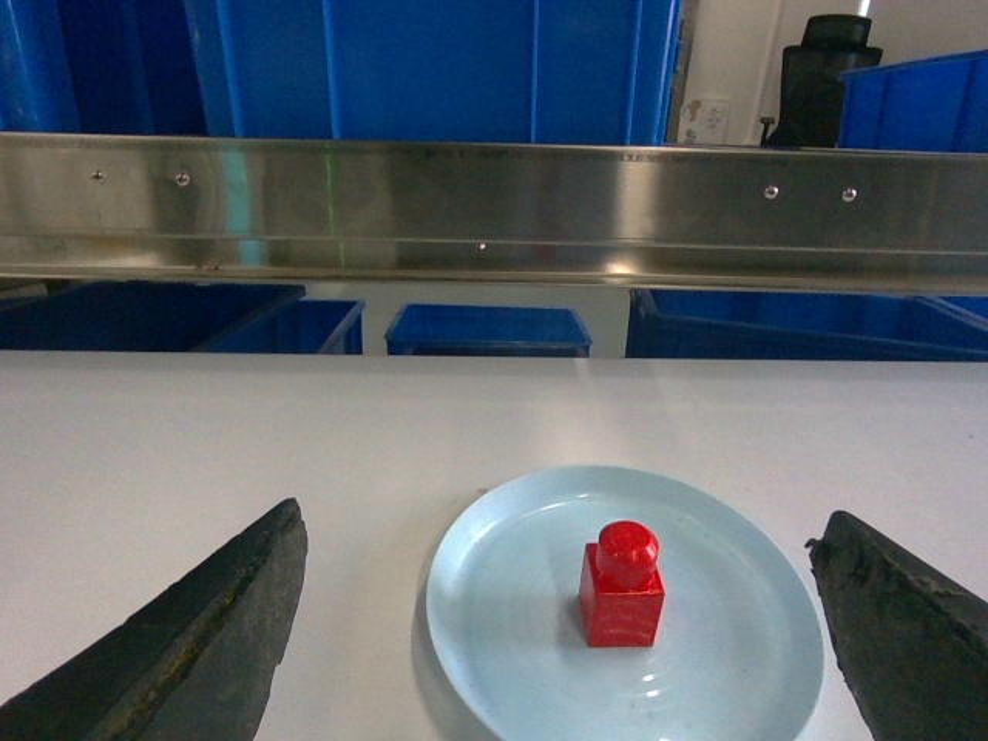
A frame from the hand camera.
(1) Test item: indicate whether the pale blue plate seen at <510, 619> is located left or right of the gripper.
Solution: left
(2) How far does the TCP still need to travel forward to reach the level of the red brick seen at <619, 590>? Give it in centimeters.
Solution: 11.8
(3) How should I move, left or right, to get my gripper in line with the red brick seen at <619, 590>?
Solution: right
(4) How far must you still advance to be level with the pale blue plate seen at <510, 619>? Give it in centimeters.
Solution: 12.9
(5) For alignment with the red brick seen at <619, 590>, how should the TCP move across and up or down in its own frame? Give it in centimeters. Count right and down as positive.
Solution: 3.9, 14.9
